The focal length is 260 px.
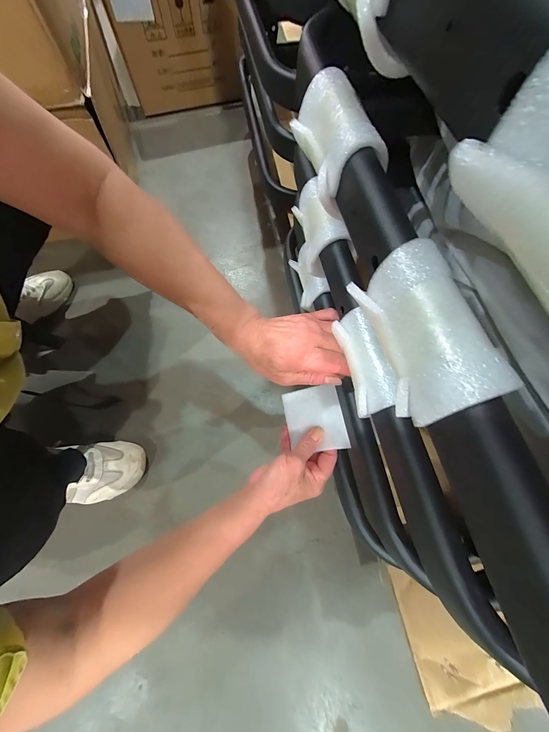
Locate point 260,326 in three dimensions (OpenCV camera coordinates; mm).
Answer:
(-14, -40, 263)

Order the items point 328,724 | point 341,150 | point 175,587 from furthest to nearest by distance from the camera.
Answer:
point 328,724 → point 175,587 → point 341,150

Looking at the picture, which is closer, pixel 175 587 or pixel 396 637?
pixel 175 587

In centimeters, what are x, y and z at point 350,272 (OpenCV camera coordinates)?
(6.7, -8.3, 23.4)

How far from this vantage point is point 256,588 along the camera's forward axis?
0.401m

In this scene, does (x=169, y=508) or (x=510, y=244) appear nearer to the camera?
(x=510, y=244)

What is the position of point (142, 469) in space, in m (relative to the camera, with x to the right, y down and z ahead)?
(-0.227, 0.178, 0.451)

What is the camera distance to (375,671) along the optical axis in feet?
1.257

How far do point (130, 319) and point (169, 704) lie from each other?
622 mm

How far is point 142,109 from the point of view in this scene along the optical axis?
833mm

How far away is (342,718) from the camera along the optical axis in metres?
0.366

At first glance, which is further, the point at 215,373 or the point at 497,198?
the point at 215,373

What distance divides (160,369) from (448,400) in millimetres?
516

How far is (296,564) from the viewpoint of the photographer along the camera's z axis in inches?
16.51

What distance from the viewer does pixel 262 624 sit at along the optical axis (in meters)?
0.388

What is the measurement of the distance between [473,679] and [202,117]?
4.510ft

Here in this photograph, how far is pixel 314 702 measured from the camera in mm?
370

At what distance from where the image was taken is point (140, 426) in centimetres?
49.3

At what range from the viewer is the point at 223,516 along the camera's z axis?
26.9cm

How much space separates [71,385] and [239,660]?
1.766 feet

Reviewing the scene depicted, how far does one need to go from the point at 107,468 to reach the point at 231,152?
0.947 metres

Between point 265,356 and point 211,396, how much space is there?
0.964 feet

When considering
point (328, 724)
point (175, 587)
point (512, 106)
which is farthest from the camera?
point (328, 724)
